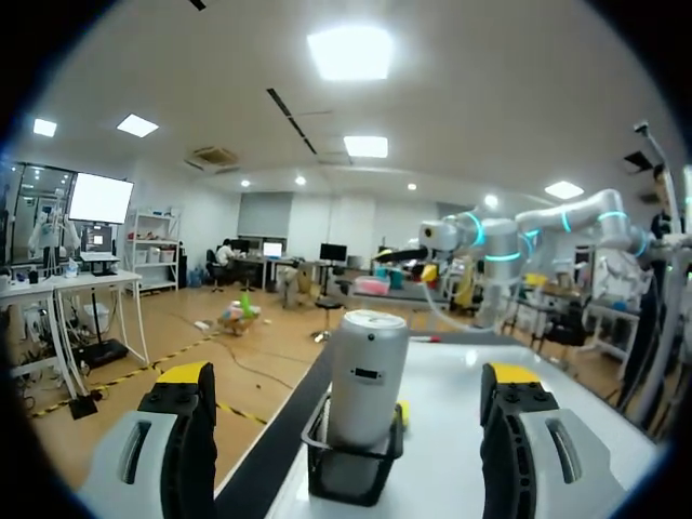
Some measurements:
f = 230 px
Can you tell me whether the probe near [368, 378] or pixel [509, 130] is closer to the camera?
probe near [368, 378]
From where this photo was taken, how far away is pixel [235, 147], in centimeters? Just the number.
302
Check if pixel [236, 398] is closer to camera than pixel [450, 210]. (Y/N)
Y
